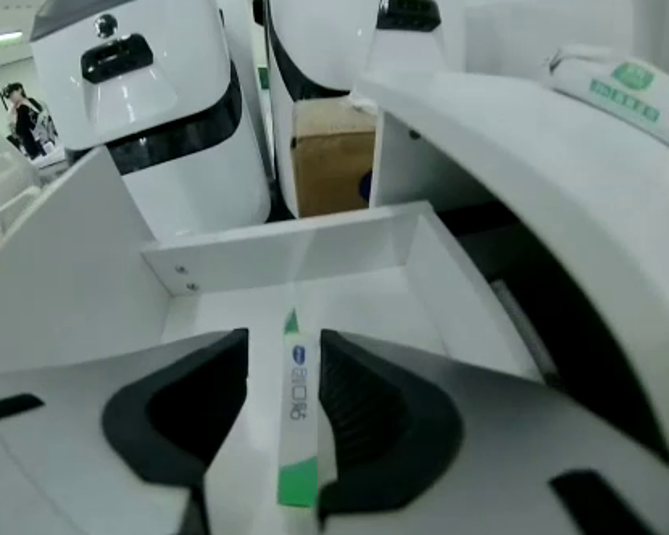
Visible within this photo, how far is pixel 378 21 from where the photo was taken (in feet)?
1.220

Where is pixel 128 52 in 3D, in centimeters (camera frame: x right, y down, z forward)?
(-43.0, -44.6, 26.7)

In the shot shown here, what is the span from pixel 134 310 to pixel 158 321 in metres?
0.041

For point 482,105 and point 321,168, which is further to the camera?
point 321,168

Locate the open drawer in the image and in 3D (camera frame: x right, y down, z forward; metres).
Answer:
(294, 253), at (-0.040, -0.013, 0.246)

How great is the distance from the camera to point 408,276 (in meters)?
0.288

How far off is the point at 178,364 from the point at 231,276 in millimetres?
194

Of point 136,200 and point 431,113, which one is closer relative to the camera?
point 431,113

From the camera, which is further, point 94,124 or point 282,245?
point 94,124

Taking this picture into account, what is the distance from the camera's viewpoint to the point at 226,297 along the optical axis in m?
0.265

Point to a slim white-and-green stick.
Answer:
[294, 419]

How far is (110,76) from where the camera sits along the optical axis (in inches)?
11.22

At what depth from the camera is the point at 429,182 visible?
249 mm

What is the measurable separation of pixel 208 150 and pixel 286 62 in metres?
0.320

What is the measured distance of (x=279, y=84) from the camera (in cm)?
54.8

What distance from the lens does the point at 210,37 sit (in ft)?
1.197

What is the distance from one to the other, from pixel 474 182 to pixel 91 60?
2.473 ft

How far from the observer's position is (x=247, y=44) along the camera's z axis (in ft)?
2.629

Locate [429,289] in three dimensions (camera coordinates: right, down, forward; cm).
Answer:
(9.6, 2.4, 25.2)
